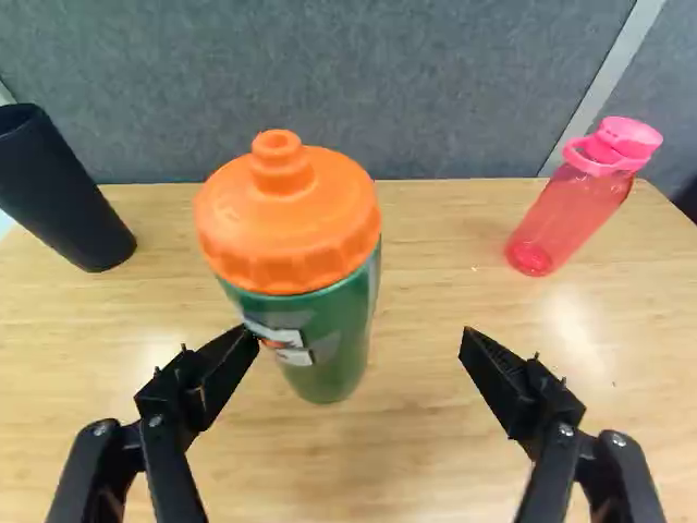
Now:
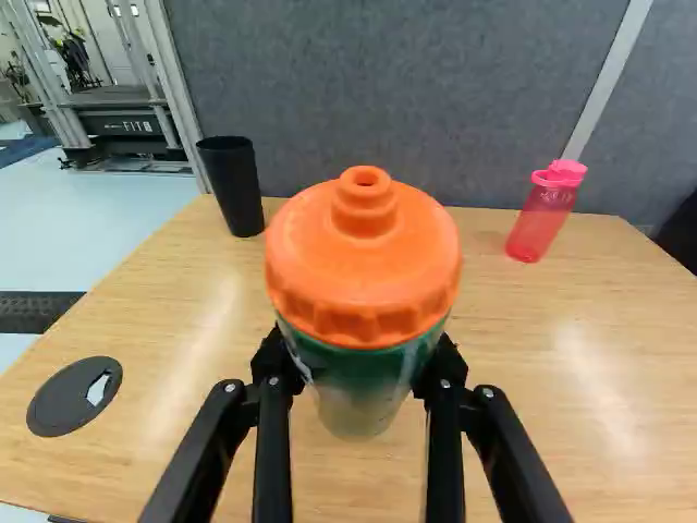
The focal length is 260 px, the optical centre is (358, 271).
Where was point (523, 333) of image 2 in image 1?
hidden
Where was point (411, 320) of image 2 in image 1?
moved
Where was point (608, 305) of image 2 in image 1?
[650, 344]
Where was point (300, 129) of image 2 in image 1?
[169, 66]
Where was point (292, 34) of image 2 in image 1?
out of view
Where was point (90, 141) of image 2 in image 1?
out of view
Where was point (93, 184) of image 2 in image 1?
out of view
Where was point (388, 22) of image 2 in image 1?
out of view
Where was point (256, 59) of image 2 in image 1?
out of view
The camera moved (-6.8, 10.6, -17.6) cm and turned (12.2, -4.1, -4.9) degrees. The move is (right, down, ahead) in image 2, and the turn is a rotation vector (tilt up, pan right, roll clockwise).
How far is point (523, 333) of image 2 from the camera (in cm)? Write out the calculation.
Match in image 1: hidden, so can't triangulate
Depth by eye: about 35.3 cm
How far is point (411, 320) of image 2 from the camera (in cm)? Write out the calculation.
Match in image 1: it moved, so can't triangulate
Depth by eye: about 7.7 cm
